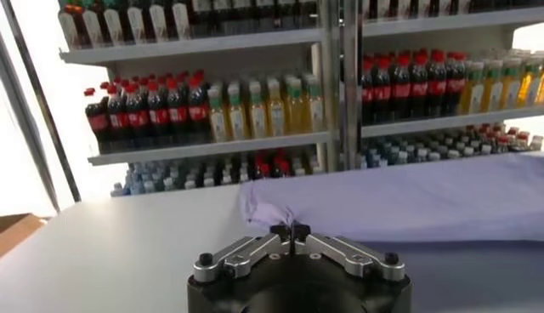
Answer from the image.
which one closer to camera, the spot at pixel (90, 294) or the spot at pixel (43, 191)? The nearer one is the spot at pixel (90, 294).
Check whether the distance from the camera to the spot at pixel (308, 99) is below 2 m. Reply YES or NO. YES
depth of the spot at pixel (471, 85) The camera is 1.048 m from the spot at pixel (471, 85).
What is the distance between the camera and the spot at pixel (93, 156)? Estimated at 1.021 m.
